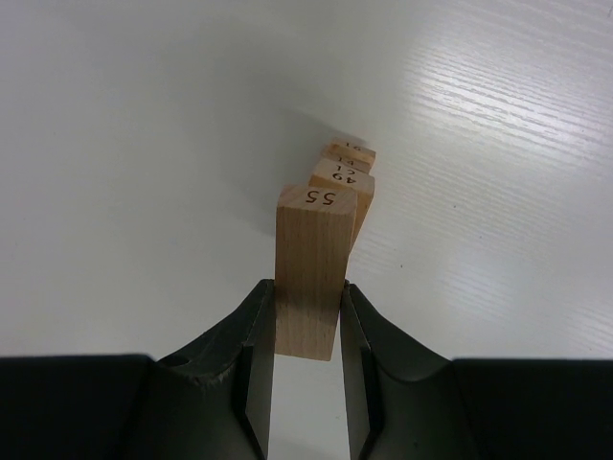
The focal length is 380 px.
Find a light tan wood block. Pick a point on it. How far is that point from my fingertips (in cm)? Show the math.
Where the fingertips would meet: at (306, 289), depth ≈ 14.9 cm
Light tan wood block: at (341, 148), depth ≈ 19.1 cm
Forward = object depth - fingertip depth = 19.1 - 14.9 = 4.2 cm
Right of the fingertips ≈ 1.7 cm
Down from the fingertips ≈ -6.5 cm
Total distance = sqrt(forward^2 + right^2 + down^2) = sqrt(4.2^2 + 1.7^2 + (-6.5)^2) = 7.9 cm
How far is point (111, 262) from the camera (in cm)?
28.4
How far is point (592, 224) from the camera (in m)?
0.214
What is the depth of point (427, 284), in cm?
24.8
